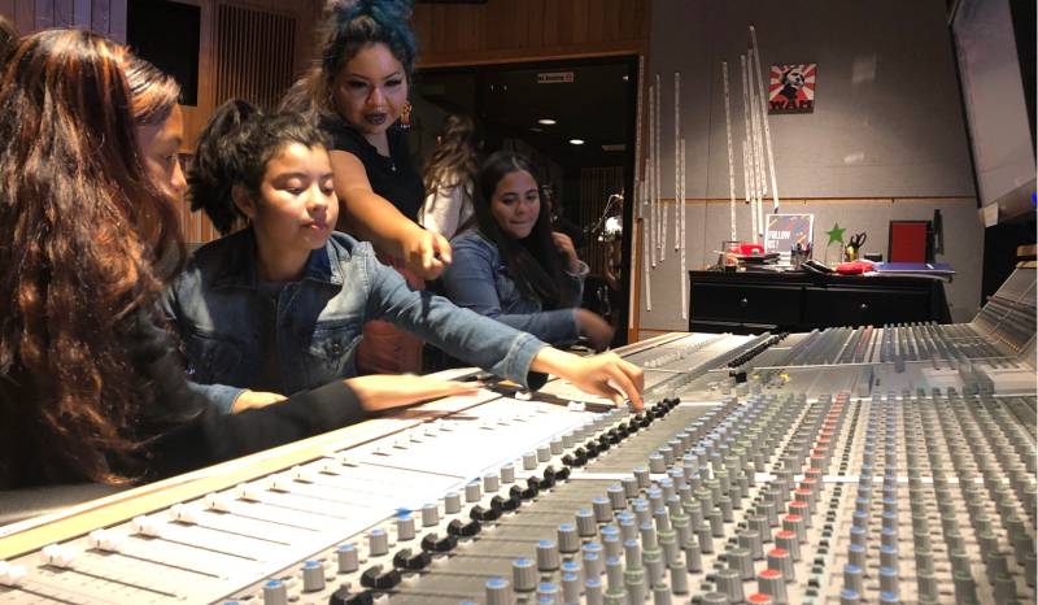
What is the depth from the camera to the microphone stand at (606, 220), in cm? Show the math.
Opposite edges: (622, 192), (591, 236)
Physical size across the line of sight: about 28.6 cm
Size in pixels = sqrt((622 - 591)^2 + (236 - 192)^2) = 54 px
Focal length: about 810 px
Depth = focal length * physical size / size in pixels = 810 * 28.6 / 54 = 429.0 cm
